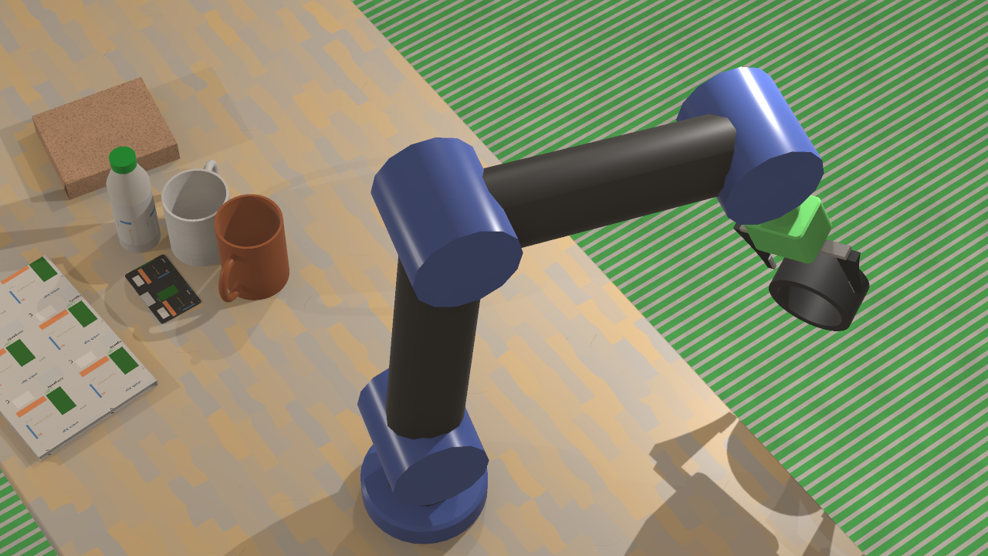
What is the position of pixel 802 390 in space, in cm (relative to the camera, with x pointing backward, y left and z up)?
(-303.0, -46.9, -17.1)

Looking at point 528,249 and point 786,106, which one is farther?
point 528,249

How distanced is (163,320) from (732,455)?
0.666 m

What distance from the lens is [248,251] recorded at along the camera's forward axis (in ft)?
7.330

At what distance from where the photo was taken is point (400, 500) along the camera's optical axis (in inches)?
80.58

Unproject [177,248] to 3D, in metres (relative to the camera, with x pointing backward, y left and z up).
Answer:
(-2.325, 0.370, 0.035)

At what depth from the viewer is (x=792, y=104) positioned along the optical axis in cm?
336.4

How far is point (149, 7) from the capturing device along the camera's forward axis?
2.580 m

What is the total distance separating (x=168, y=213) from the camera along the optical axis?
2.275 meters

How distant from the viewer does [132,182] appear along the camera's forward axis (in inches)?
88.83

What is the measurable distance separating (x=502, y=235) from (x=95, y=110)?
34.16 inches

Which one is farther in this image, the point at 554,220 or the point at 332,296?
the point at 332,296

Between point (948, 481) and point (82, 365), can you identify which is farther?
point (948, 481)

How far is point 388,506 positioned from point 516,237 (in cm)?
47.1

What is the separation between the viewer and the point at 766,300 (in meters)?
3.127

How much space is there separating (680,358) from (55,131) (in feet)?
2.638

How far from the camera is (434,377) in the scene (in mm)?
1920
